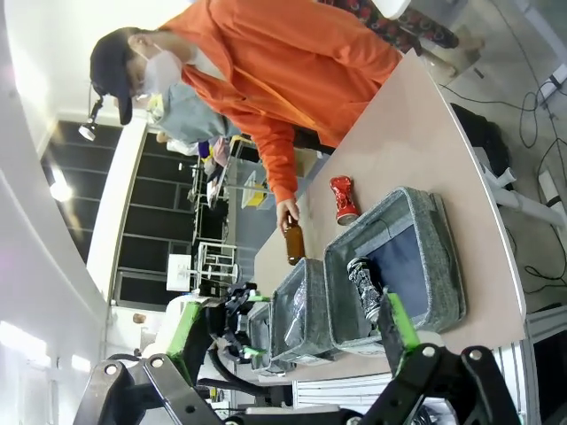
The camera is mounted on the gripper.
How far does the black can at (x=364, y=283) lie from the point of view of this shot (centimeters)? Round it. 61 centimeters from the camera.
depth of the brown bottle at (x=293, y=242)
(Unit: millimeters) It's about 950 millimeters away.
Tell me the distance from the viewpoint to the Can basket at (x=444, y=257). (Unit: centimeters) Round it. It's about 44 centimeters away.
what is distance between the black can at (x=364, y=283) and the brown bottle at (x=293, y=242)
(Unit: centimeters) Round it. About 37 centimeters, straight-line.
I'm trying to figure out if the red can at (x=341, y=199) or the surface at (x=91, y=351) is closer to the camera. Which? It's the red can at (x=341, y=199).
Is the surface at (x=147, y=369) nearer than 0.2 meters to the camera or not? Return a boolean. True
